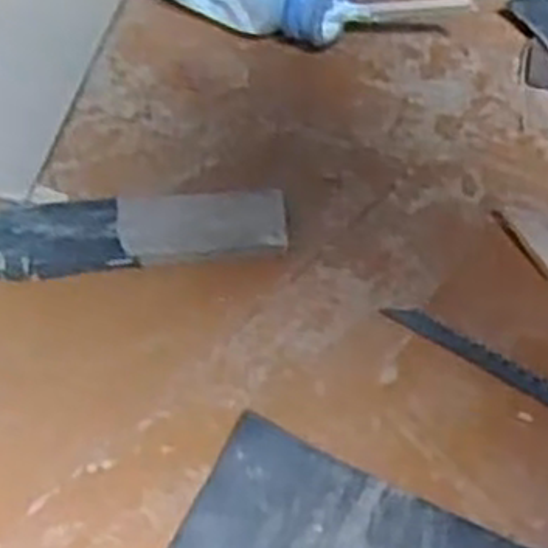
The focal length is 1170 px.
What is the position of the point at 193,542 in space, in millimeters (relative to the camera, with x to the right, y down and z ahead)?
(-28, 94, 419)

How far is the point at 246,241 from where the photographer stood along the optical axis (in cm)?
48.2

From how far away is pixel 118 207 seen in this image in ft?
1.58

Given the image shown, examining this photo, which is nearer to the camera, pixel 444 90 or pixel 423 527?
pixel 423 527

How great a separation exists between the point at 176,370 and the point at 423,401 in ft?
0.32

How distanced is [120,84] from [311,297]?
144 millimetres

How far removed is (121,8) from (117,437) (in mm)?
223

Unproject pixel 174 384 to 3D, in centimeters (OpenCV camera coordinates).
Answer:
(-3.8, 4.2, 45.4)

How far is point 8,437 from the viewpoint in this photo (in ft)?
1.45

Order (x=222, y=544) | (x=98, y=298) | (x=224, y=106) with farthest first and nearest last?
(x=224, y=106) → (x=98, y=298) → (x=222, y=544)

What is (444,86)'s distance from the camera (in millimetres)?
543

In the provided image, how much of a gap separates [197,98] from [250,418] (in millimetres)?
167

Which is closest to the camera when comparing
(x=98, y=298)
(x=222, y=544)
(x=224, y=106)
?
(x=222, y=544)

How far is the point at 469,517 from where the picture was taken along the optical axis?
42.4 centimetres

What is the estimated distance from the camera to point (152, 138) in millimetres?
522

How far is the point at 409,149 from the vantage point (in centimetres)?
52.0

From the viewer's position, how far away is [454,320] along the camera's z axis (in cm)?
47.0

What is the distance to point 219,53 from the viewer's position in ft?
1.81

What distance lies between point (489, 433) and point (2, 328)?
7.59 inches

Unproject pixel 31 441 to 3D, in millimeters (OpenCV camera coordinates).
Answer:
(-88, 61, 440)

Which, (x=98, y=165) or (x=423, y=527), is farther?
(x=98, y=165)

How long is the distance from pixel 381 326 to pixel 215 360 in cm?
6.7

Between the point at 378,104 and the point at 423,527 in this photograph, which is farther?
the point at 378,104
